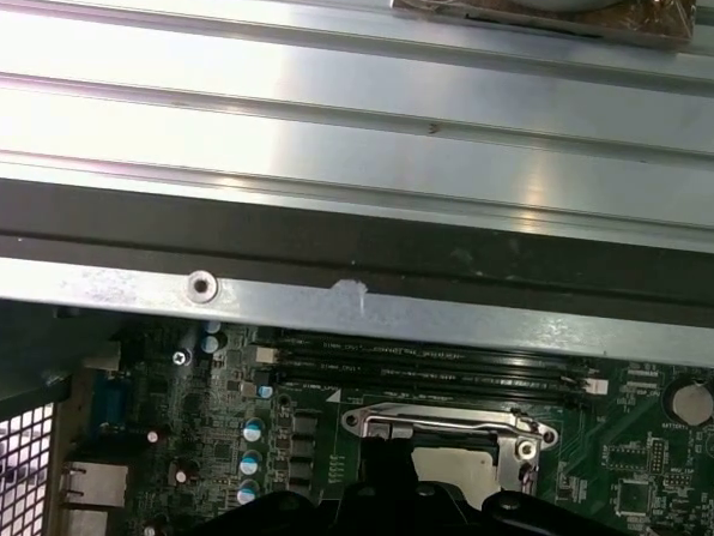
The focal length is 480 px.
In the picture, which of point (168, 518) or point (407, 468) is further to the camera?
point (168, 518)

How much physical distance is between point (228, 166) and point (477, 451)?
18.7 cm

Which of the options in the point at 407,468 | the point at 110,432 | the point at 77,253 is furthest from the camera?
the point at 110,432

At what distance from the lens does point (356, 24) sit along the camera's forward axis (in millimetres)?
252

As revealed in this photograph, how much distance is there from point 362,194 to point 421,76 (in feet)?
0.232

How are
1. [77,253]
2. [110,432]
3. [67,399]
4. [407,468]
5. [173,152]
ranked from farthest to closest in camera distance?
1. [173,152]
2. [110,432]
3. [67,399]
4. [407,468]
5. [77,253]

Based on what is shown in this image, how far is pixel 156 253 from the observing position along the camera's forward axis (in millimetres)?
73

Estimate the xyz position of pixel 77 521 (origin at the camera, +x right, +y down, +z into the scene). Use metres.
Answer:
(-0.113, 0.102, 0.187)

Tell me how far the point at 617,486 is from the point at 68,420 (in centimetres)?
24.8

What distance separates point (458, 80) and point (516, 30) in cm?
4.2

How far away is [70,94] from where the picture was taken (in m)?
0.244

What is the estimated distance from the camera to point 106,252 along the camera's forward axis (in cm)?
7.3

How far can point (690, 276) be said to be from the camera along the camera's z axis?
7.5 centimetres

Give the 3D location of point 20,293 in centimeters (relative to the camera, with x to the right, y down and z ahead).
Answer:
(-5.2, 0.4, 7.3)

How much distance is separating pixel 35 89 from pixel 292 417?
0.213 meters

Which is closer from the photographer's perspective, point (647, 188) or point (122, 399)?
point (122, 399)

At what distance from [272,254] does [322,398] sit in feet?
0.527

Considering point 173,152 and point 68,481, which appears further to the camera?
point 173,152

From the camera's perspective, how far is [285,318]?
74 mm

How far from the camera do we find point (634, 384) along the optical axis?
0.228 meters

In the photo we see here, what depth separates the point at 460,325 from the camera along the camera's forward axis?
7.5 cm

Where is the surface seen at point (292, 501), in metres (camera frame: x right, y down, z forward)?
(-0.014, 0.052, 0.105)

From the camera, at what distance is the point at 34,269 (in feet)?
0.237
